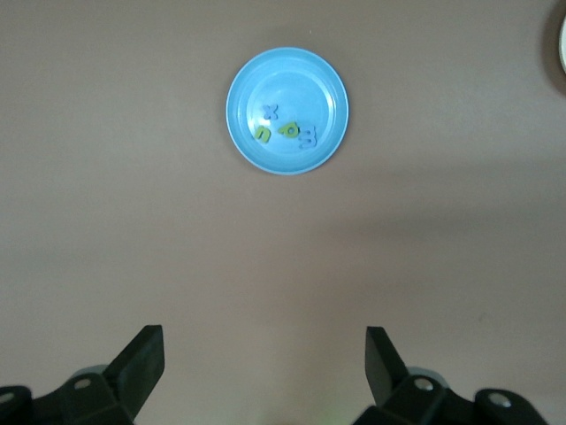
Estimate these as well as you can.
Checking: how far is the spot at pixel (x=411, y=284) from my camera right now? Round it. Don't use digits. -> Sixty-three centimetres
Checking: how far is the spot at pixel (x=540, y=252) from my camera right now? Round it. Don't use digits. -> Sixty-two centimetres
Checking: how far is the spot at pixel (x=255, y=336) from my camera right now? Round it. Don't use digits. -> Sixty-six centimetres
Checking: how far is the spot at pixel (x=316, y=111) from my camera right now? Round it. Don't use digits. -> Fifty-seven centimetres
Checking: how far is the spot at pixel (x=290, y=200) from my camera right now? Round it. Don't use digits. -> Sixty-one centimetres
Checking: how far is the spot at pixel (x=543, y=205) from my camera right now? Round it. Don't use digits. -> Sixty centimetres
